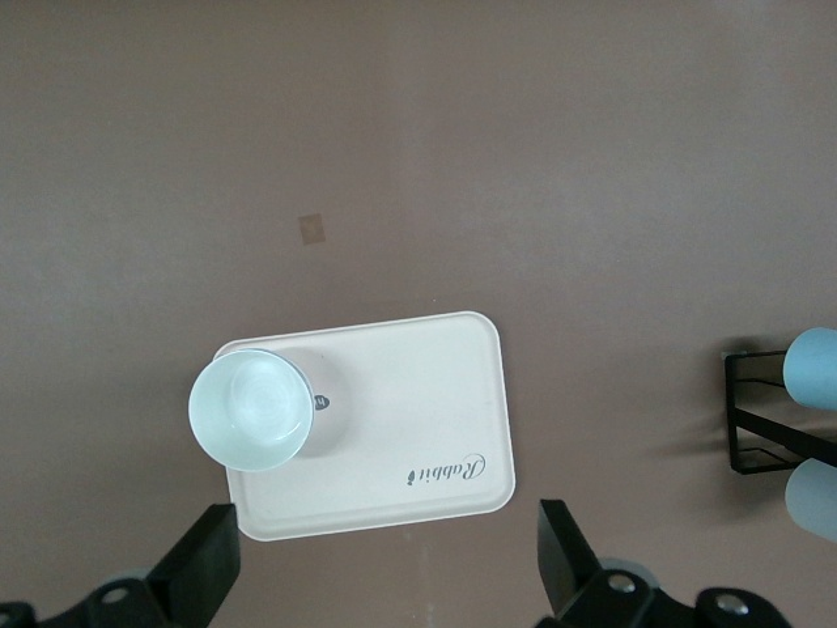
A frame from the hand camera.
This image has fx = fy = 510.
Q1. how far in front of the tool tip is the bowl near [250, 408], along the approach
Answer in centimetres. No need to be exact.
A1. That'd be 36 cm.

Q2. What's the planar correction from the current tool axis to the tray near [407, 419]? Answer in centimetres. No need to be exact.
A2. The sideways and vertical offset from the gripper's axis to the tray near [407, 419] is 1 cm left and 8 cm down.

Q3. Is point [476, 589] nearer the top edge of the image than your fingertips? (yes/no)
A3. No.

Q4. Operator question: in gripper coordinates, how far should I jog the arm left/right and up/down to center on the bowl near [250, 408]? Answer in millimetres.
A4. To center the bowl near [250, 408] on the tool axis, the gripper moves 171 mm left and 63 mm down.

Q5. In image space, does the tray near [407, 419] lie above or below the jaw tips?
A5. The tray near [407, 419] appears above the jaw tips in the photo.

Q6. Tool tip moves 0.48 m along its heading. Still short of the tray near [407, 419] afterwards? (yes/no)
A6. No.

